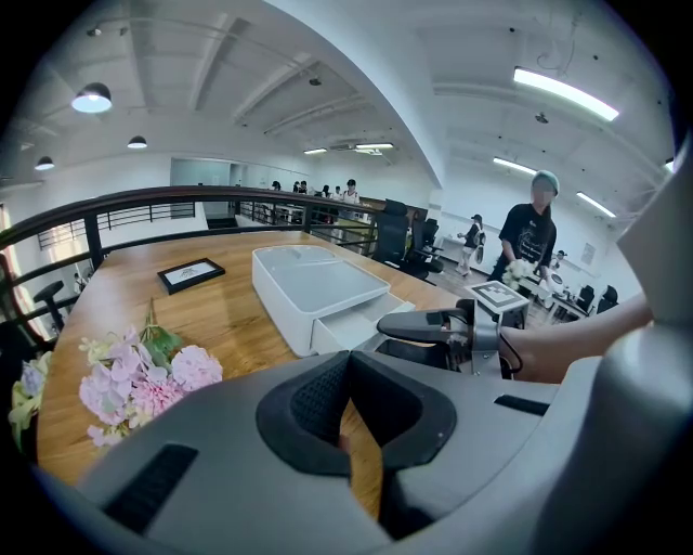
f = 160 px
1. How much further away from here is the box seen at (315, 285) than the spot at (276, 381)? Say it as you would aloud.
twenty-one centimetres
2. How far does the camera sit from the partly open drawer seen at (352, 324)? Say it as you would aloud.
thirty centimetres
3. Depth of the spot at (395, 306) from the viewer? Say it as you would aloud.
thirty-one centimetres
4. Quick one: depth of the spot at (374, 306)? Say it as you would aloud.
thirty-three centimetres
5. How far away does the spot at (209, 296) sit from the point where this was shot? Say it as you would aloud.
twenty-nine centimetres
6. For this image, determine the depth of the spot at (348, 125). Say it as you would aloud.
three hundred seventy-nine centimetres
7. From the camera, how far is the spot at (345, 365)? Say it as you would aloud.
ten centimetres
